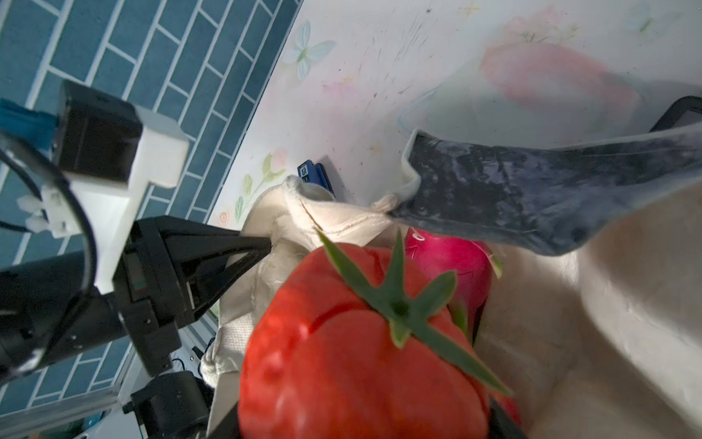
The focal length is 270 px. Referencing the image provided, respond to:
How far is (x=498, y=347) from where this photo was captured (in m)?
0.260

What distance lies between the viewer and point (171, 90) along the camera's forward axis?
48.6cm

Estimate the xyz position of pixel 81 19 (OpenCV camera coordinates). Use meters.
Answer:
(-0.356, -0.247, 0.383)

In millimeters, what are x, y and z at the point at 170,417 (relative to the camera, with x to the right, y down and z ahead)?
(-203, 208, 295)

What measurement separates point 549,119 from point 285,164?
393 millimetres

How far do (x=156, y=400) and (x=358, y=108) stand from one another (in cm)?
45.2

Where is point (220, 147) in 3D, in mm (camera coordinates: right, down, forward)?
(-279, -142, 590)

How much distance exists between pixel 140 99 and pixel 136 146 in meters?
0.428

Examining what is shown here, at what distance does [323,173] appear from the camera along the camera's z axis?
17.22 inches

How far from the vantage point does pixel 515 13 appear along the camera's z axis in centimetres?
35.6

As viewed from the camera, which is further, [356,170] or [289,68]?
[289,68]

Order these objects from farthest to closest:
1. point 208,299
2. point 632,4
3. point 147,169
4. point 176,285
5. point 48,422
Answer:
point 48,422
point 632,4
point 208,299
point 176,285
point 147,169

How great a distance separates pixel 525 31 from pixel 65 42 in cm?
59.8

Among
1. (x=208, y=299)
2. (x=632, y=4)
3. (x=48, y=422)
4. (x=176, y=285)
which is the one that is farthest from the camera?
(x=48, y=422)

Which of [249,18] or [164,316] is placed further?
[249,18]

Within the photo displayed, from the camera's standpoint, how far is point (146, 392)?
305 millimetres

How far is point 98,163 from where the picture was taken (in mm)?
129

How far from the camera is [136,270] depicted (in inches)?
6.28

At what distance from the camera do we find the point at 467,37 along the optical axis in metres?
0.379

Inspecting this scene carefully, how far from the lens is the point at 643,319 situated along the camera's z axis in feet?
0.508

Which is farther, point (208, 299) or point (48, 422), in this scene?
point (48, 422)

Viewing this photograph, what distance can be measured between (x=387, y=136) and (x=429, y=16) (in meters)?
0.181
